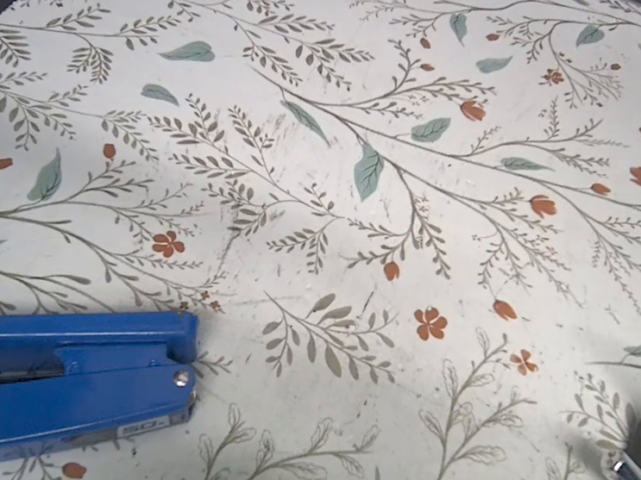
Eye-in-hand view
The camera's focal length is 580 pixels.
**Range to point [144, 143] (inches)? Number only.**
12.2

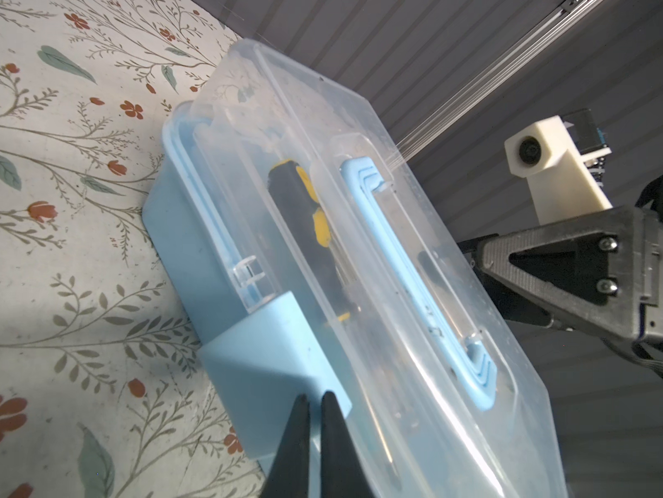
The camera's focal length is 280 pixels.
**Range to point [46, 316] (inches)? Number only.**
4.9

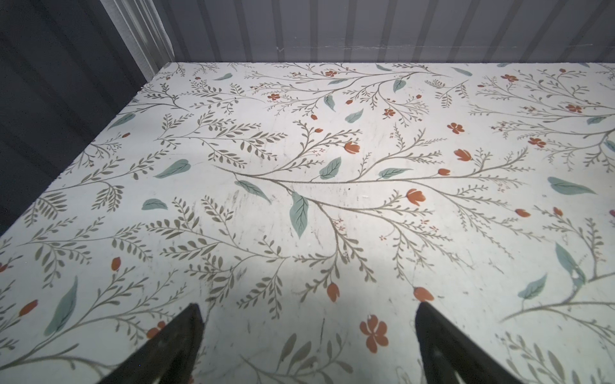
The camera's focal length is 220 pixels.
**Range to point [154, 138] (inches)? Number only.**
9.3

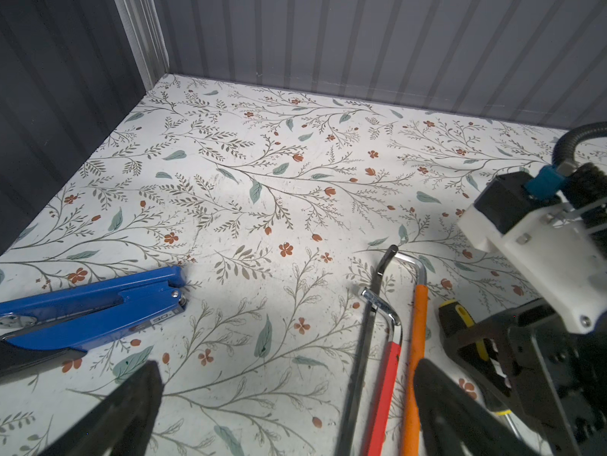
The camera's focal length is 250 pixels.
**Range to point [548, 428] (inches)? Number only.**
5.9

